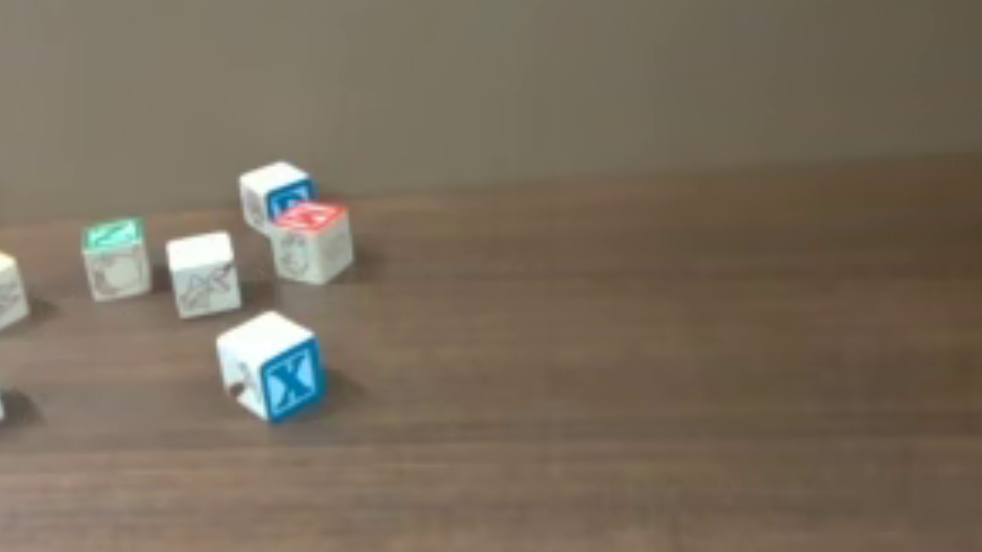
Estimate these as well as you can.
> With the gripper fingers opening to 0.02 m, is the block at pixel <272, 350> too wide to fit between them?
yep
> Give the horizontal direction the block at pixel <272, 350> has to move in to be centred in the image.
right
